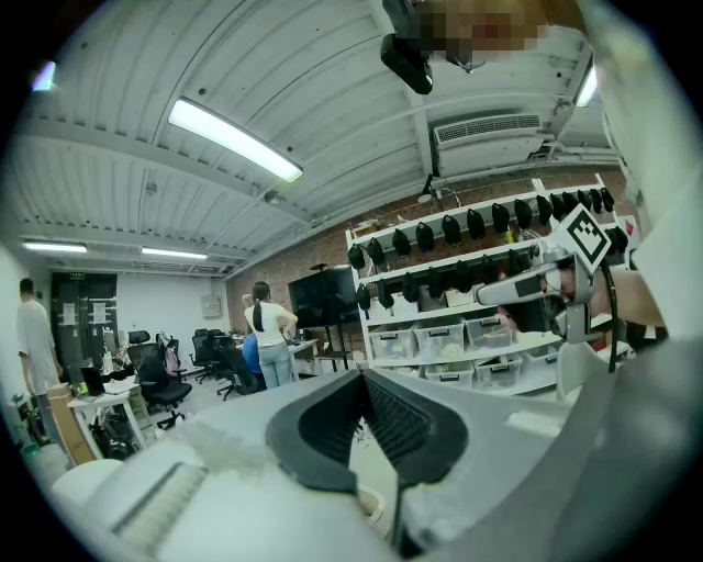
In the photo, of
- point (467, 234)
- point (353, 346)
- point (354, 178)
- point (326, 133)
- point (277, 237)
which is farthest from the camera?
point (277, 237)

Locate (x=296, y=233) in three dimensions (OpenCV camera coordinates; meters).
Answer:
(-1.073, -0.926, 2.803)

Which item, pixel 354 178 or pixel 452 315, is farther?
pixel 354 178

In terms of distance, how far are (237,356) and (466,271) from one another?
2.496 metres

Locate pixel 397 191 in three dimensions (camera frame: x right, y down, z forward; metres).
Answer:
(0.548, -1.247, 2.008)

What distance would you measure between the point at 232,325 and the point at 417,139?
18.565 feet

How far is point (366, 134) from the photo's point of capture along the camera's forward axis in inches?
54.17

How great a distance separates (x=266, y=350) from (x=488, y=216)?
2653 mm

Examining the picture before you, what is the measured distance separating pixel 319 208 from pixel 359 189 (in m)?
0.752

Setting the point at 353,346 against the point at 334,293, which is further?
the point at 353,346

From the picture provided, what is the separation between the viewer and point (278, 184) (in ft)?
6.119

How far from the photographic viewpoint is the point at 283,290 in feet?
9.969

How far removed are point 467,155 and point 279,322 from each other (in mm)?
2754

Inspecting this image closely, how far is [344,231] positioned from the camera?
2482 millimetres

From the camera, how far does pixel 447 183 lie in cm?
178.3

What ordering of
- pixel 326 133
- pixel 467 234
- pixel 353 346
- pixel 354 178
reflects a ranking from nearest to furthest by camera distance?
pixel 326 133, pixel 467 234, pixel 354 178, pixel 353 346

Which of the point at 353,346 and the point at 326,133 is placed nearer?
the point at 326,133

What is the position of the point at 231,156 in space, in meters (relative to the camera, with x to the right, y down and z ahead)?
(-1.295, -1.338, 1.221)

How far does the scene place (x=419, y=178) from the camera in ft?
7.067

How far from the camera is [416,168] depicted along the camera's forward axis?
6.358 feet

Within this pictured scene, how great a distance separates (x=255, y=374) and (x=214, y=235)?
259.2cm

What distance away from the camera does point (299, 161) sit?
156.4cm

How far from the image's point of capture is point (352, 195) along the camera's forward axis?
2.422 metres
